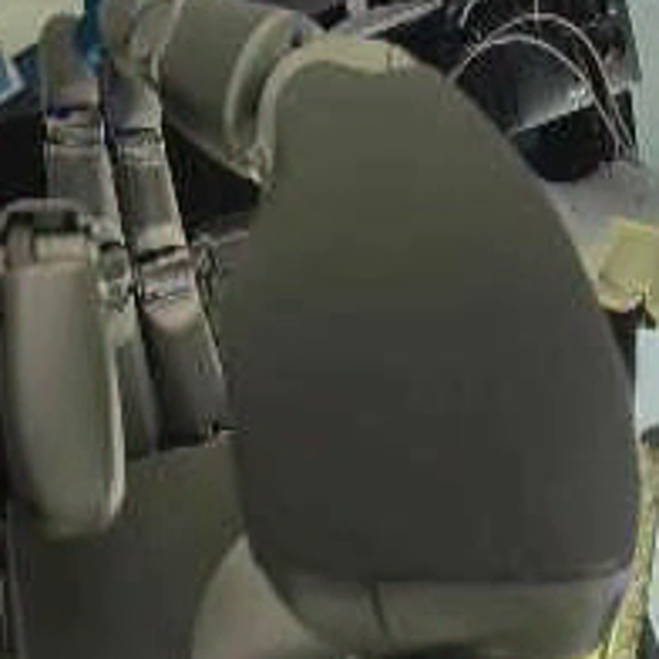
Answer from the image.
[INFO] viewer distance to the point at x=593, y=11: 48 cm
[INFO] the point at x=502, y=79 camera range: 131 cm
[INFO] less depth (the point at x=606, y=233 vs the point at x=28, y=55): the point at x=28, y=55
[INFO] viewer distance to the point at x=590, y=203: 45 cm
